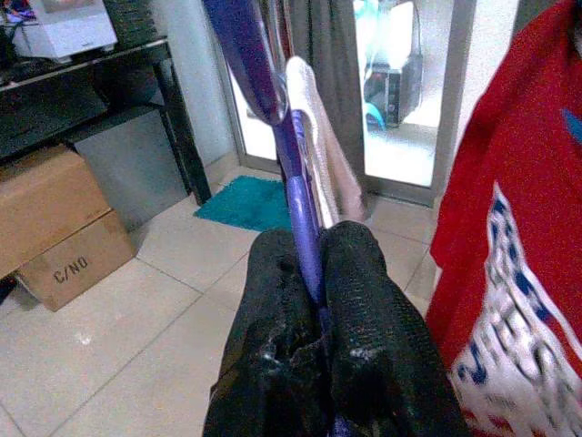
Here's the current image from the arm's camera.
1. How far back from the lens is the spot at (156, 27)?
About 1.195 metres
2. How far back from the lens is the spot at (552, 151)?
About 0.246 metres
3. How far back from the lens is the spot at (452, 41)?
About 0.956 metres
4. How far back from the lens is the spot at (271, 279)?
About 0.073 metres
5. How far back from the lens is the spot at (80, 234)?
About 1.160 metres
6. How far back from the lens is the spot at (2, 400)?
About 0.942 metres
